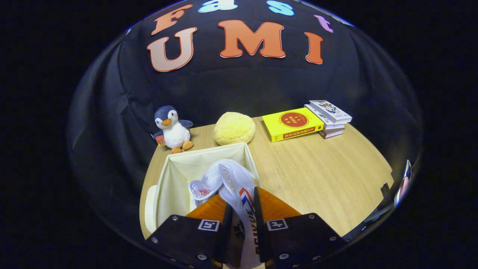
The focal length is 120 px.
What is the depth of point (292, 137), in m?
0.523
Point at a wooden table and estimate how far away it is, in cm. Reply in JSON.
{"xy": [317, 176], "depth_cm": 34.3}
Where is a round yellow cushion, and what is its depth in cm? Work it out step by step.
Pixel: (234, 127)
Edge pixels: (214, 129), (255, 126)
Apparent size = sqrt((255 - 214)^2 + (129 - 126)^2) = 41 px
Physical size: about 15.7 cm
Depth = focal length * physical size / apparent size = 120 * 15.7 / 41 = 46.0 cm
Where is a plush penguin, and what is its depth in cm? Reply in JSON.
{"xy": [173, 128], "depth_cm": 43.2}
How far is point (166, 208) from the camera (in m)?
0.175
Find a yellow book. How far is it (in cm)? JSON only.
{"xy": [291, 124], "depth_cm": 51.3}
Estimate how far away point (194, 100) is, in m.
0.632
